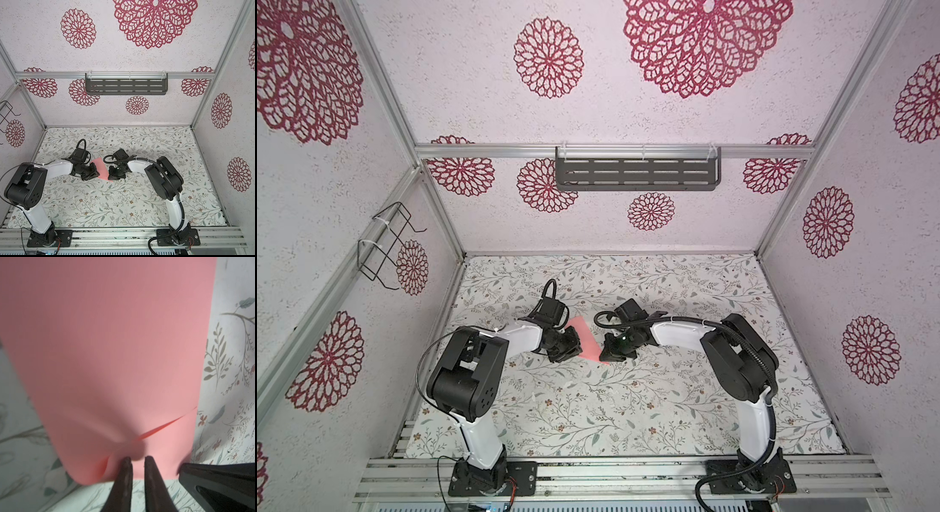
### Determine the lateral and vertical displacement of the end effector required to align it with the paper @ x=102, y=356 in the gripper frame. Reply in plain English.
1.6 centimetres to the left and 6.9 centimetres up, then it's aligned.

